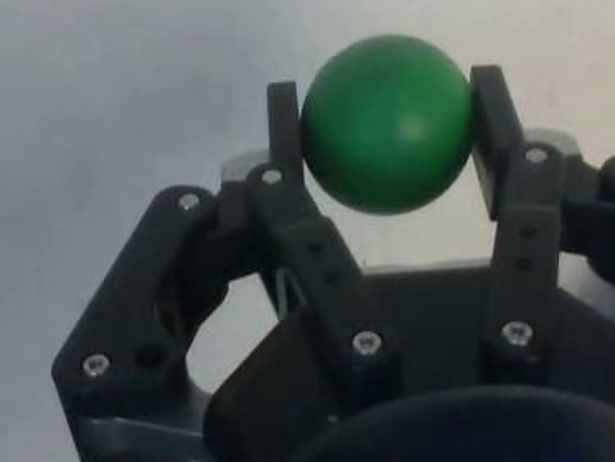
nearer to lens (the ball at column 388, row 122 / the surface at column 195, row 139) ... the ball at column 388, row 122
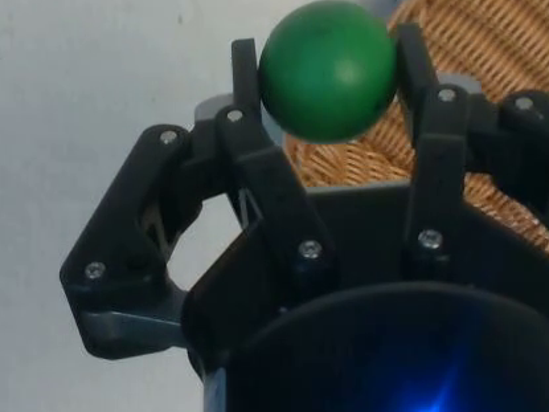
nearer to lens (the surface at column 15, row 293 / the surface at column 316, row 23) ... the surface at column 316, row 23
